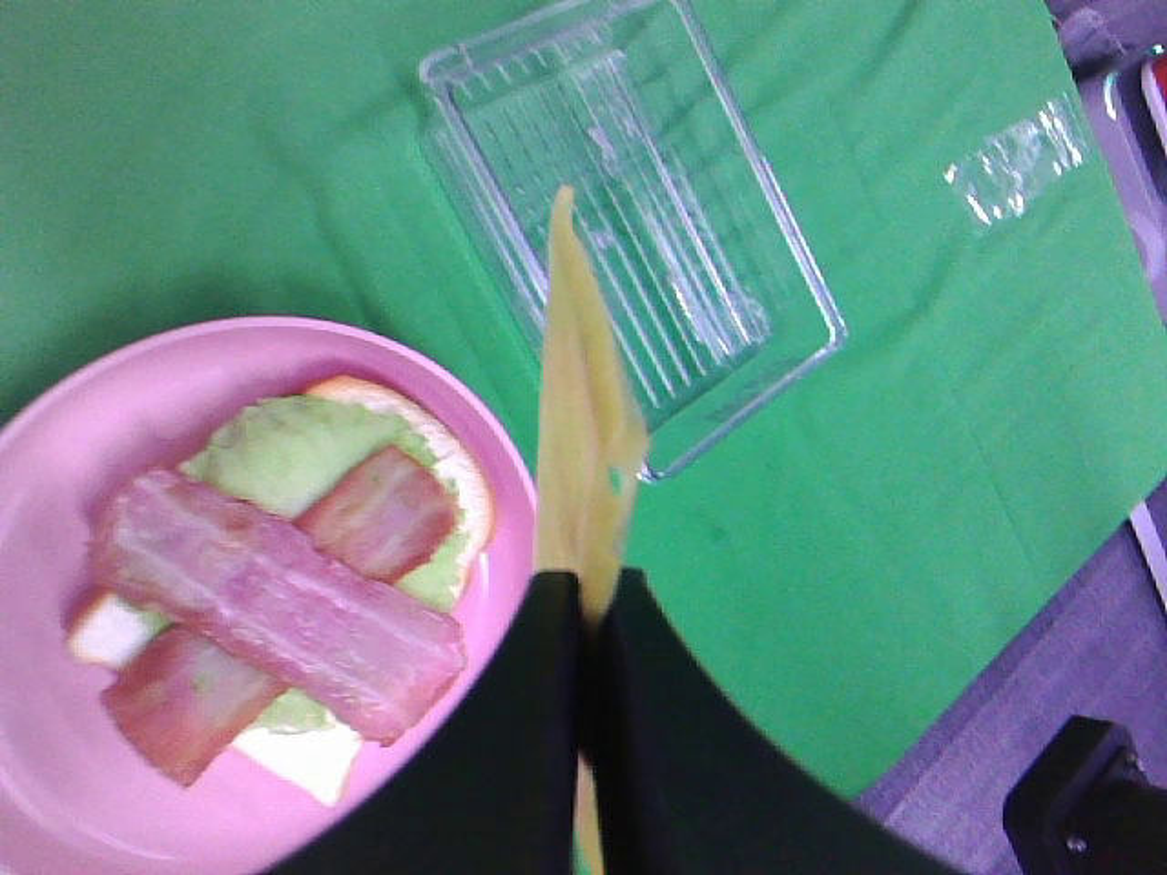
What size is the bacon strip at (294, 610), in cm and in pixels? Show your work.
Physical size ≈ 13.0 cm
Endpoints: (108, 504), (440, 694)
Apparent size = √((440 - 108)² + (694 - 504)²) = 383 px
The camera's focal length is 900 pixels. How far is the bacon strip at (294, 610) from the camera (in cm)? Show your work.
Distance = focal length × physical size / apparent size = 900 × 13.0 / 383 = 30.5 cm
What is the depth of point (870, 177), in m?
0.51
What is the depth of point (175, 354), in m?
0.31
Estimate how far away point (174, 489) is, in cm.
29.5
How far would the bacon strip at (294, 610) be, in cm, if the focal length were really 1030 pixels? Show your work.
Distance = focal length × physical size / apparent size = 1030 × 13.0 / 383 = 35.0 cm
